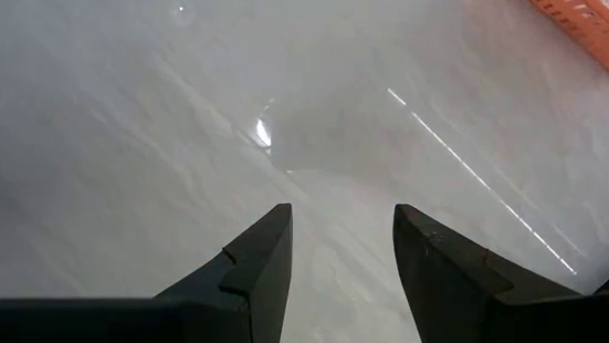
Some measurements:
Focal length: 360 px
Operator: If you measured straight from pixel column 118, row 255 to pixel column 471, row 123 with a ruler, what would you get? I need it in cm. Format: JSON
Robot: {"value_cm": 28.0}
Operator: Is pixel column 390, row 271 less than 60 cm from the camera? Format: JSON
Robot: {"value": true}
Operator: What depth would a depth sensor at the camera report for pixel column 235, row 245? I need it in cm. Format: JSON
Robot: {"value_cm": 7.8}
Operator: From pixel column 495, row 52, how far is pixel column 390, row 271? I need it in cm. Format: JSON
Robot: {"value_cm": 17.1}
Operator: what is the distance from camera to pixel column 118, row 255 minus the distance to pixel column 471, row 123
I need it in cm. Format: JSON
Robot: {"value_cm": 3.7}
